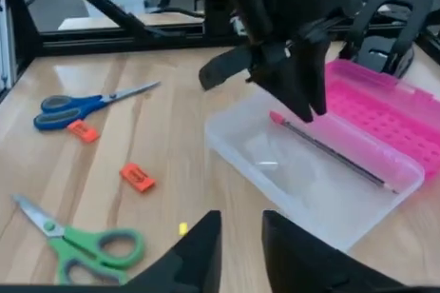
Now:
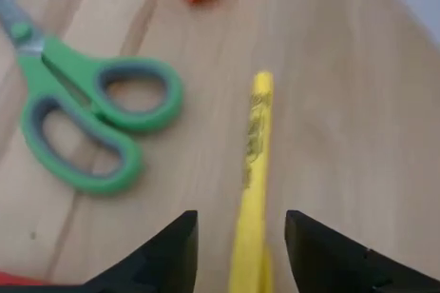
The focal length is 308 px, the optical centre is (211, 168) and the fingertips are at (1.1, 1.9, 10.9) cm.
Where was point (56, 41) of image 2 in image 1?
[70, 227]
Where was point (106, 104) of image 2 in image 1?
[105, 256]
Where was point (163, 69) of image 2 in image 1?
[132, 232]
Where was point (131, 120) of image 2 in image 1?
[120, 261]
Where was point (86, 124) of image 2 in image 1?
[95, 268]
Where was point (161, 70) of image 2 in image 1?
[131, 233]
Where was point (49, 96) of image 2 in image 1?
[73, 258]
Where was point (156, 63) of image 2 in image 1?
[128, 229]
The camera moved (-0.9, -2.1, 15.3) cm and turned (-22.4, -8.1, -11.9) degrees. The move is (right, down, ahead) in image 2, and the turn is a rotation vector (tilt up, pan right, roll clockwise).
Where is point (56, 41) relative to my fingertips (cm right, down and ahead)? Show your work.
Match in image 1: (70, 227)
Lens distortion: small
Without the rotation = (70, 227) rotated by (22.4, 8.1, 11.9) degrees = (121, 81)
Disparity in x = 121 - 56 = 65 px
Pixels from centre = 121 - 211 = -90 px
Depth = (focal length × move right - pixels from centre × move ahead) / disparity = (308 × (-0.9) - (-90) × 15.3) / 65 = (-277.2 - (-1377)) / 65 = 1099.8 / 65 = 16.9 cm
Right of the camera ≈ -8.6 cm
Down from the camera ≈ -7.1 cm
From the fingertips = (right, down, depth) - fingertips = (-8.6, -7.1, 16.9) - (1.1, 1.9, 10.9) = (-9.7, -9.0, 6.0) cm
Between the fingers? no
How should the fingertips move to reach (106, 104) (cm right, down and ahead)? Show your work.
Match in image 1: (105, 256)
Lens distortion: small
Without the rotation = (105, 256) rotated by (22.4, 8.1, 11.9) degrees = (151, 115)
Disparity in x = 151 - 106 = 45 px
Pixels from centre = 151 - 211 = -60 px
Depth = (focal length × move right - pixels from centre × move ahead) / disparity = (308 × (-0.9) - (-60) × 15.3) / 45 = (-277.2 - (-918)) / 45 = 640.8 / 45 = 14.2 cm
Right of the camera = (x - centre x) × depth / focal length = (106 - 211) × 14.2 / 308 = -4.8 cm
Down from the camera = (y - centre y) × depth / focal length = (104 - 168) × 14.2 / 308 = -3.0 cm
From the fingertips = (right, down, depth) - fingertips = (-4.8, -3.0, 14.2) - (1.1, 1.9, 10.9) = (-5.9, -4.9, 3.3) cm
Between the fingers? no
